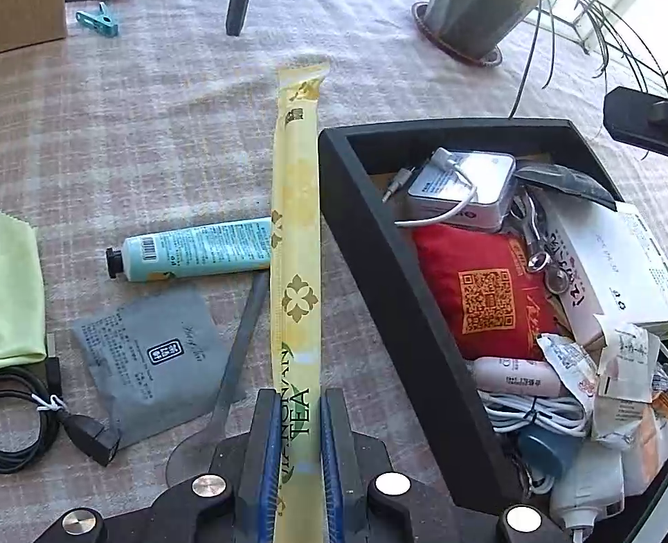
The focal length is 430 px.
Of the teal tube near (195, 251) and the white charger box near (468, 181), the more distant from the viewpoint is the white charger box.
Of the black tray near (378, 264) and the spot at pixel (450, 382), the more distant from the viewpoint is the black tray near (378, 264).
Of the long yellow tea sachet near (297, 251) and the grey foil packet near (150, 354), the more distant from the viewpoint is the grey foil packet.
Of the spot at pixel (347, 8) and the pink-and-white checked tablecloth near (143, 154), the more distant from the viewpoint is the spot at pixel (347, 8).
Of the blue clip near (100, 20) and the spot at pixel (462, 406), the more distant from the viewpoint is the blue clip near (100, 20).
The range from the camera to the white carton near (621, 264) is 0.26 m.
